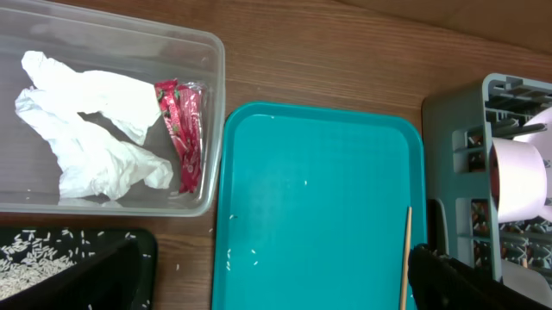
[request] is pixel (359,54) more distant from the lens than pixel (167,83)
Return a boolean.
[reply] true
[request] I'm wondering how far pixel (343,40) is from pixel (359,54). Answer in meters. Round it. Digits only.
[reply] 0.03
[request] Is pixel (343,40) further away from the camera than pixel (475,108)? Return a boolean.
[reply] true
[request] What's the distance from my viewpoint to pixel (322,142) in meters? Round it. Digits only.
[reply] 0.40
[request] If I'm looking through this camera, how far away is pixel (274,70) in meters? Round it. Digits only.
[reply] 0.41
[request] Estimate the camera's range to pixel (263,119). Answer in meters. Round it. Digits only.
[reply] 0.39
